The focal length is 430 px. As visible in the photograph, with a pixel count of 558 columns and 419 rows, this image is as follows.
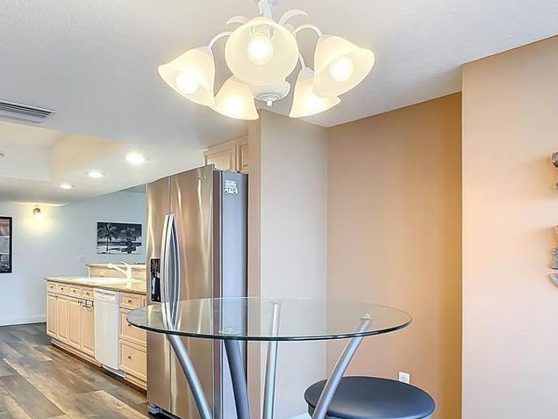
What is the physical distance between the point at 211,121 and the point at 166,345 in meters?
1.67

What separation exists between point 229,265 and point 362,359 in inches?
44.0

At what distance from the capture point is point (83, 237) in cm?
785

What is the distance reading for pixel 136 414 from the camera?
3230mm

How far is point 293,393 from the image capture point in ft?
9.63

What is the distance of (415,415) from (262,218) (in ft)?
5.52

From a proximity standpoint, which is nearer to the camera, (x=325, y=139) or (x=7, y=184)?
(x=325, y=139)

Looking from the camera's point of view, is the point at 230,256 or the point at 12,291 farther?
the point at 12,291

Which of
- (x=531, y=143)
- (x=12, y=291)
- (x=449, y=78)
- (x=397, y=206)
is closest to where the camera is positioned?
(x=531, y=143)

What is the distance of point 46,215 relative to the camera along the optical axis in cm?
752

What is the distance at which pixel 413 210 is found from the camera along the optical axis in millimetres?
2764

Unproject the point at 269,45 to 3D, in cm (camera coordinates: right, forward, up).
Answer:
(-3, 126, 45)

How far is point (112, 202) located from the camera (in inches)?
323

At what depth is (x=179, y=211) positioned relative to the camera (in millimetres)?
3179

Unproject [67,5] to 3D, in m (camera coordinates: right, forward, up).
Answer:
(-0.78, 1.64, 0.74)

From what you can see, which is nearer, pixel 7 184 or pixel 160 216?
pixel 160 216

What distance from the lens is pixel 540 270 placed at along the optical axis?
1937 mm

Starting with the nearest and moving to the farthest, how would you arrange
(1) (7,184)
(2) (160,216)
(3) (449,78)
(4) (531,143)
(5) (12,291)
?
(4) (531,143), (3) (449,78), (2) (160,216), (1) (7,184), (5) (12,291)

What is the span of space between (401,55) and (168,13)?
1.06 meters

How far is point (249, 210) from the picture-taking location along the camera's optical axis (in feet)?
9.91

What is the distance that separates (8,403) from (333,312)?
10.5 feet

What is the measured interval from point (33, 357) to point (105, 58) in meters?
4.23

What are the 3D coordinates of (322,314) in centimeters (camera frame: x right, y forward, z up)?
(16, 159, -39)
